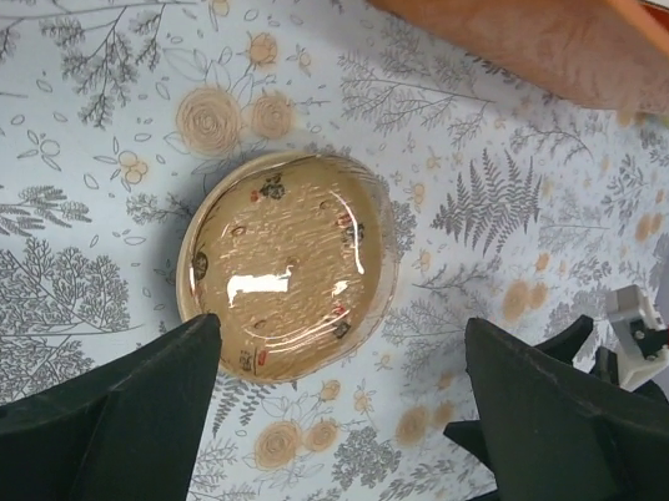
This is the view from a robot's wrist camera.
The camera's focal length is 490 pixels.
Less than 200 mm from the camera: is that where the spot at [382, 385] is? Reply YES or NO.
NO
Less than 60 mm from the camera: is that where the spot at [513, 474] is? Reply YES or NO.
NO
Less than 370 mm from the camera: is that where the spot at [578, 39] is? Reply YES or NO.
YES
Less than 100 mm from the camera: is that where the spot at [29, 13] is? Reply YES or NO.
NO
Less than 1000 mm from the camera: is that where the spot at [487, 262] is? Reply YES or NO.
YES
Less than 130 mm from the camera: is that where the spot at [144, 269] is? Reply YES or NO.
NO
